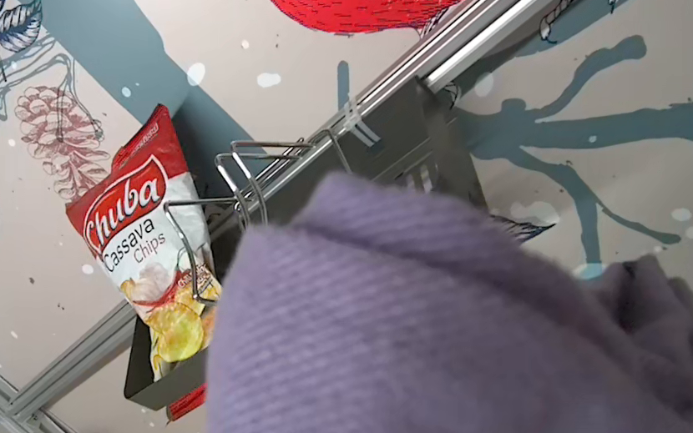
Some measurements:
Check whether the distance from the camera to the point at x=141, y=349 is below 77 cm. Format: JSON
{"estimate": true}
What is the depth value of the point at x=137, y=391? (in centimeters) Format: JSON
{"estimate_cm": 55.0}
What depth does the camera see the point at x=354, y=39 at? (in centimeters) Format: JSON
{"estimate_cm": 53.7}
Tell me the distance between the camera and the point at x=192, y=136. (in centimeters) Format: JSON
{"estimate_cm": 60.2}
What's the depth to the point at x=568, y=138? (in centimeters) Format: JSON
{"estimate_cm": 56.5}
